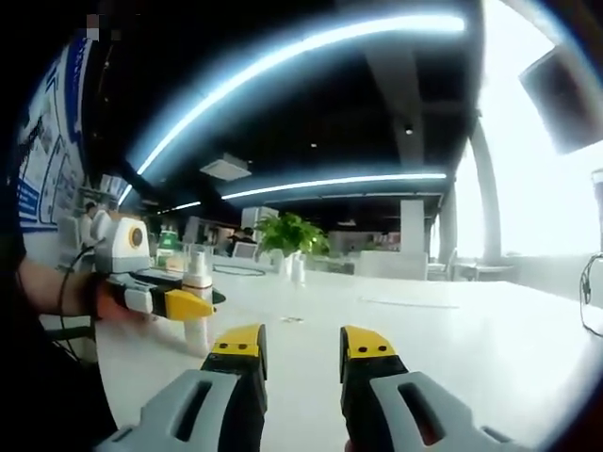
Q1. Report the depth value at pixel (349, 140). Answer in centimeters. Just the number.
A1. 292.8

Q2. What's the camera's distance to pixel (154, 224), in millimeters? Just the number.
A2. 4691

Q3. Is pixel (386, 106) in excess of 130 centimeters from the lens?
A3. yes

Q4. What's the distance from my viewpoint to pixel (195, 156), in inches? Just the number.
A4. 133.1

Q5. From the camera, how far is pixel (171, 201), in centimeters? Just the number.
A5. 482.6

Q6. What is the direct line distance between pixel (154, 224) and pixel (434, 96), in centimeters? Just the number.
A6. 709.5

